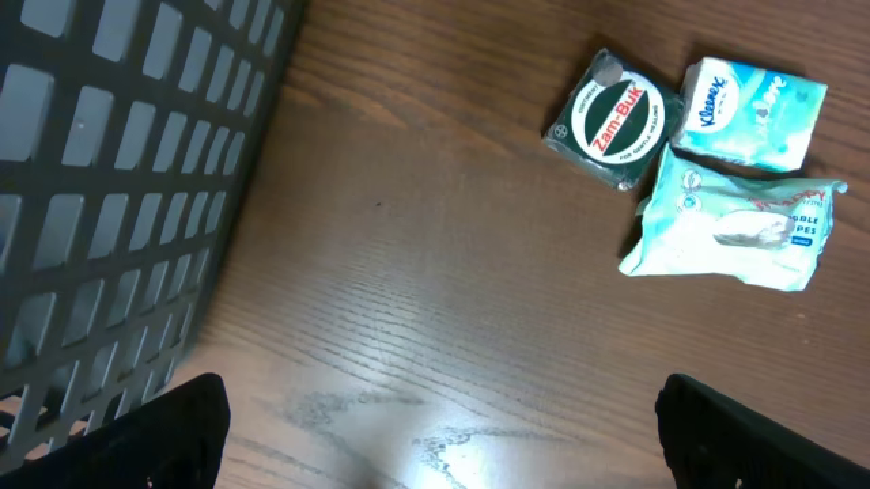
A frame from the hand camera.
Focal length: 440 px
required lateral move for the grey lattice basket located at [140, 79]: left
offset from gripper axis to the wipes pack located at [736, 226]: right: 17.6 centimetres, down: 3.1 centimetres
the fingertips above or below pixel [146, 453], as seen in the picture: above
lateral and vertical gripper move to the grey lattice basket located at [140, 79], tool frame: left: 10.5 centimetres, up: 5.7 centimetres
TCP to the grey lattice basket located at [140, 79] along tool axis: 9.4 centimetres
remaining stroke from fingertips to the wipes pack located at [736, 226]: 16.7 centimetres
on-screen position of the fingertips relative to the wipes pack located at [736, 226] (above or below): below
